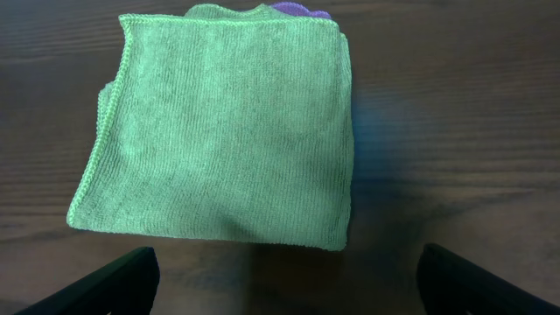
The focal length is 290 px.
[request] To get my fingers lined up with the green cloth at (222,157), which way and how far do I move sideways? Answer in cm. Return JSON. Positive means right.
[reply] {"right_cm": -3}
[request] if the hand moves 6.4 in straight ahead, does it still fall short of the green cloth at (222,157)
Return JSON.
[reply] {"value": false}
